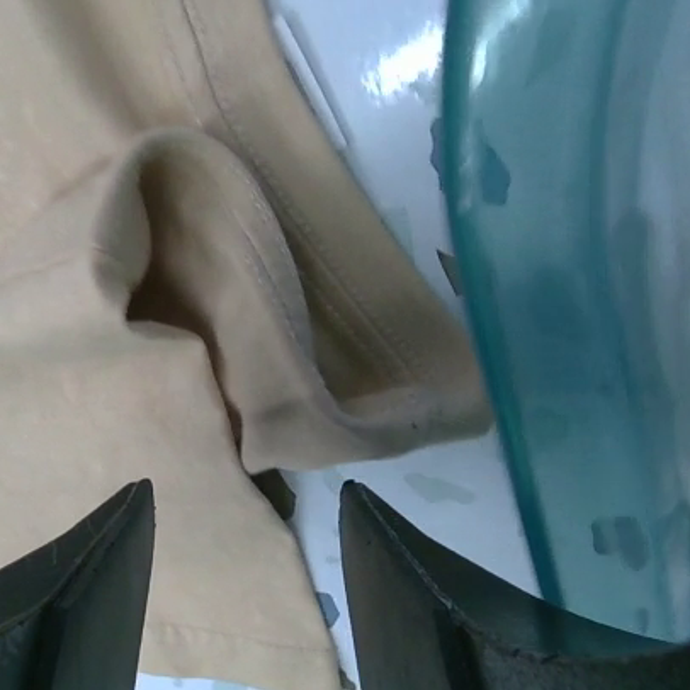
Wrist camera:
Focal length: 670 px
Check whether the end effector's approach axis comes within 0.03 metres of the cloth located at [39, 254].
No
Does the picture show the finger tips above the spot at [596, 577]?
Yes.
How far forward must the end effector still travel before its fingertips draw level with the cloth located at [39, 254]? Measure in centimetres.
6 centimetres along the approach axis.
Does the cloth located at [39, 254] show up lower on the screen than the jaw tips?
No.
